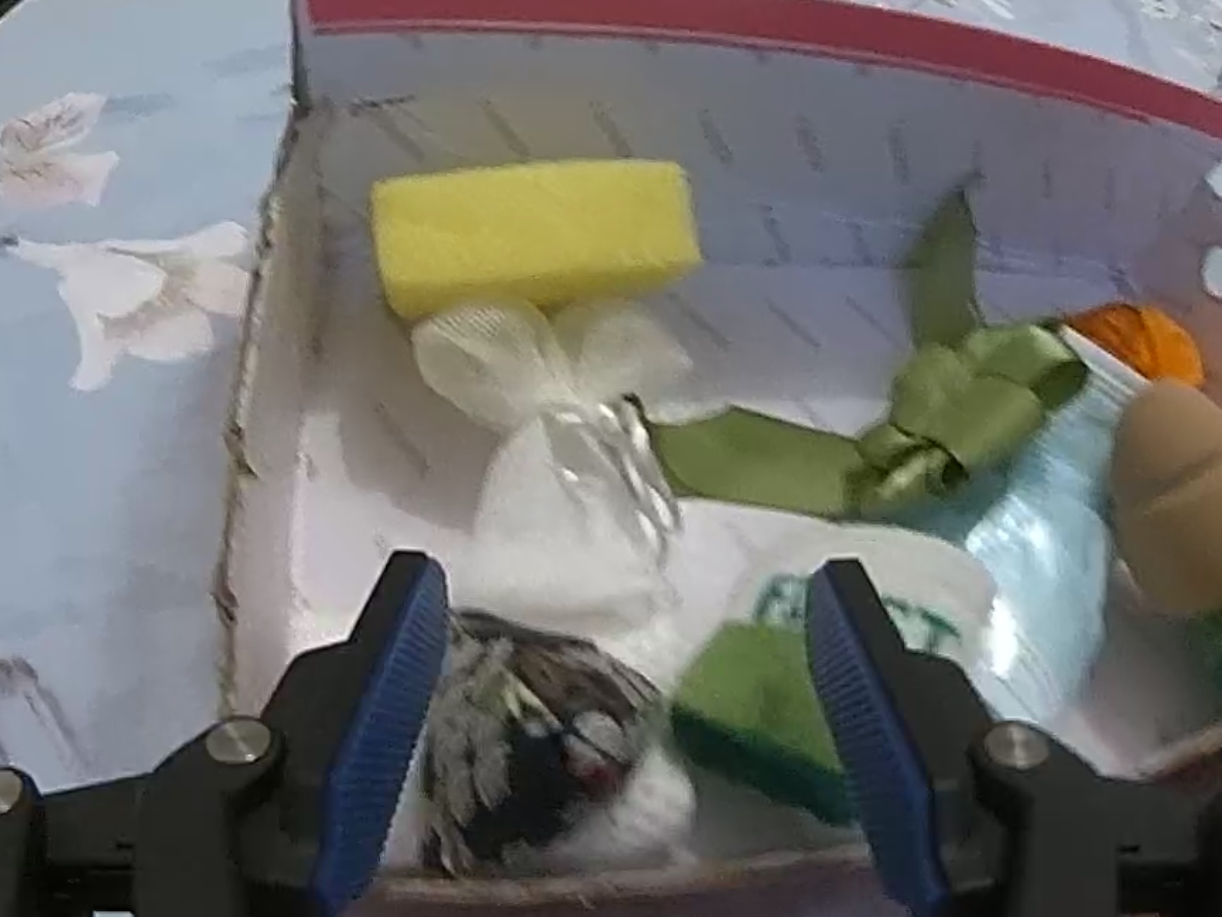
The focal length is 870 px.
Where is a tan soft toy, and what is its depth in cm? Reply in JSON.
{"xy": [1185, 496], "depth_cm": 16.2}
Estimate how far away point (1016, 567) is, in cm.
17.1
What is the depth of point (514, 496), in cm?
16.5
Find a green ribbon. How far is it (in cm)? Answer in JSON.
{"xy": [926, 410], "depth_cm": 19.4}
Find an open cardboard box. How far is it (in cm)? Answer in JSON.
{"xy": [770, 24], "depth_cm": 18.8}
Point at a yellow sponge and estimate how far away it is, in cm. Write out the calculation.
Location: (534, 232)
Edges: (375, 253), (695, 221)
Size in pixels = sqrt((695 - 375)**2 + (253 - 221)**2) = 322 px
Actual size ~ 6.9 cm
Distance from the camera = focal length * actual size / size in pixels = 870 * 6.9 / 322 = 18.6 cm
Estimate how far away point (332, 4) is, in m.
0.17
